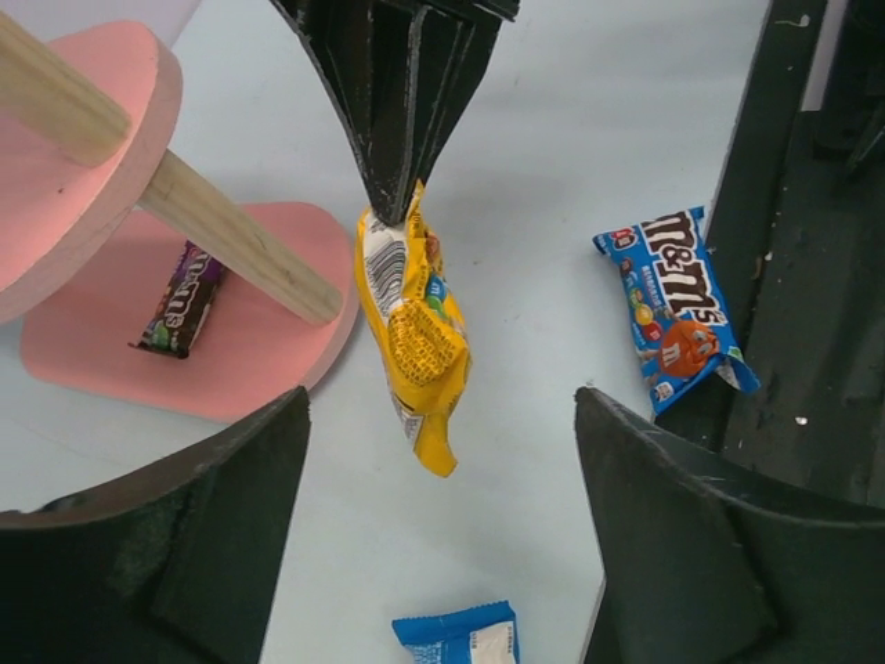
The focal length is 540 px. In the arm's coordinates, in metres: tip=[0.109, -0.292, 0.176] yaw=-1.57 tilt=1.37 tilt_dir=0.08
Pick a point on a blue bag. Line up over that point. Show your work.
Blue bag: pixel (683, 338)
Where the gripper would land: (568, 500)
Gap right in the image ≈ 0.071 m
Gap up in the image ≈ 0.066 m
Image right, in the arm's axes = (cos(yaw), sin(yaw)) = (cos(-1.57), sin(-1.57)) = (0.001, -1.000)
Image up, in the arm's axes = (-sin(yaw), cos(yaw)) = (1.000, 0.001)
Move = gap right × image right + gap up × image up = 0.071 × (0.001, -1.000) + 0.066 × (1.000, 0.001) = (0.066, -0.071) m
Target = tip + move = (0.109, -0.292) + (0.066, -0.071) = (0.175, -0.363) m
Length of the move = √(0.066² + (-0.071)²) = 0.097 m
Lined up before the move (within 0.02 m)? 0.097 ≥ 0.02, so no
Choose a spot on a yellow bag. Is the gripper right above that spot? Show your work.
Yellow bag: pixel (416, 321)
Where the gripper would land: (568, 500)
Gap right in the image ≈ -0.015 m
Gap up in the image ≈ 0.035 m
Image right, in the arm's axes = (cos(yaw), sin(yaw)) = (cos(-1.57), sin(-1.57)) = (0.001, -1.000)
Image up, in the arm's axes = (-sin(yaw), cos(yaw)) = (1.000, 0.001)
Move = gap right × image right + gap up × image up = -0.015 × (0.001, -1.000) + 0.035 × (1.000, 0.001) = (0.035, 0.015) m
Target = tip + move = (0.109, -0.292) + (0.035, 0.015) = (0.144, -0.277) m
Length of the move = √(0.035² + 0.015²) = 0.038 m
Lined up (within 0.02 m)? 0.038 ≥ 0.02, so no
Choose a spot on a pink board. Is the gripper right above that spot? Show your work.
Pink board: pixel (256, 352)
Where the gripper would land: (568, 500)
Gap right in the image ≈ -0.200 m
Gap up in the image ≈ 0.112 m
Image right, in the arm's axes = (cos(yaw), sin(yaw)) = (cos(-1.57), sin(-1.57)) = (0.001, -1.000)
Image up, in the arm's axes = (-sin(yaw), cos(yaw)) = (1.000, 0.001)
Move = gap right × image right + gap up × image up = -0.200 × (0.001, -1.000) + 0.112 × (1.000, 0.001) = (0.112, 0.200) m
Target = tip + move = (0.109, -0.292) + (0.112, 0.200) = (0.221, -0.092) m
Length of the move = √(0.112² + 0.200²) = 0.229 m
Lined up (within 0.02 m)? 0.229 ≥ 0.02, so no
